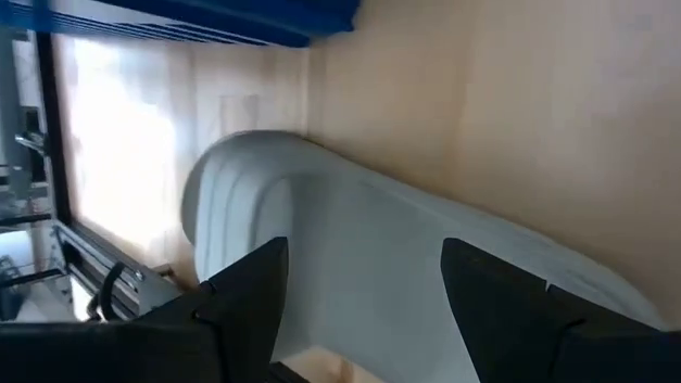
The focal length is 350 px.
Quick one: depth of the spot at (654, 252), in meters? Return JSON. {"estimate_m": 0.114}
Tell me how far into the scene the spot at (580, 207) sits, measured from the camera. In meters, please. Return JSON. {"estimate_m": 0.126}
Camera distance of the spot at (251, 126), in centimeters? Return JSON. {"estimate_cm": 23.5}
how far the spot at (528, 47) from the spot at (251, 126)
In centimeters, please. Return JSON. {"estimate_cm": 16.7}
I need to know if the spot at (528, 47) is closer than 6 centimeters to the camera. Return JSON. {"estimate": false}
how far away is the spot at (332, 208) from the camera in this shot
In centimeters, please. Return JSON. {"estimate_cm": 17.4}
